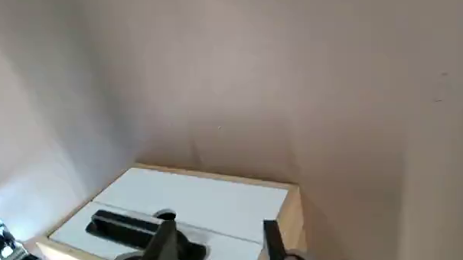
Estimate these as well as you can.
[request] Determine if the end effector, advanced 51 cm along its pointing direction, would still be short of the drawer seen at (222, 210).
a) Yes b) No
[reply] b
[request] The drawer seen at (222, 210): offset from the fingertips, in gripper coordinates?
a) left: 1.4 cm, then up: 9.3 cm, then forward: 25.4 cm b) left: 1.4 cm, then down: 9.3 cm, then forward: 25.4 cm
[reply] b
